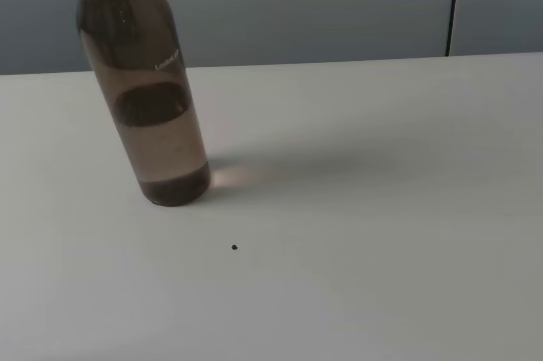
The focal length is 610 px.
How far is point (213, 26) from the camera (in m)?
0.823
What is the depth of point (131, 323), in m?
0.455
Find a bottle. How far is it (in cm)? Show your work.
Pixel: (127, 28)
Edges: (107, 104), (188, 85)
Apparent size = √((188 − 107)² + (104 − 85)²) = 83 px
True size ≈ 6.2 cm
Depth = focal length × true size / apparent size = 610 × 6.2 / 83 = 45.6 cm
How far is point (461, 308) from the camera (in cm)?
45.2
